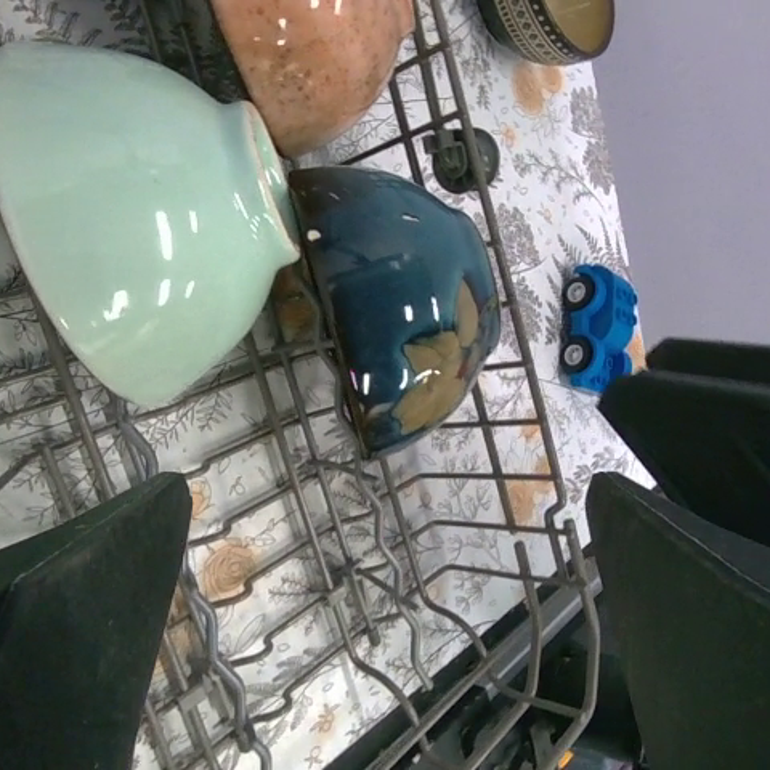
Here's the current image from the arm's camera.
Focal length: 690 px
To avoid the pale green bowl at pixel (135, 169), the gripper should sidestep right.
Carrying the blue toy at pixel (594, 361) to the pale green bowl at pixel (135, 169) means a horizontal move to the left in the frame.
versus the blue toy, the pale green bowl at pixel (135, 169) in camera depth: closer
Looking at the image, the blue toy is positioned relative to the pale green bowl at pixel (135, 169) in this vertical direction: down.
